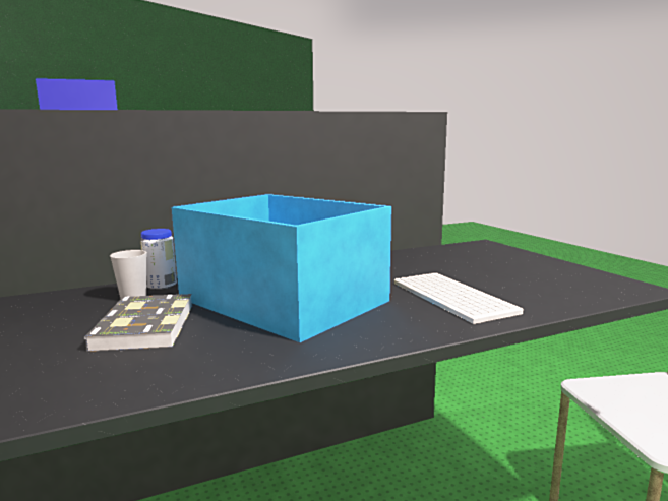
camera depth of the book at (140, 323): 0.912 meters.
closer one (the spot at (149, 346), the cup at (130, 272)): The spot at (149, 346).
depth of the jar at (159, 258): 1.189 meters.
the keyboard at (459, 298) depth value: 1.083 meters.
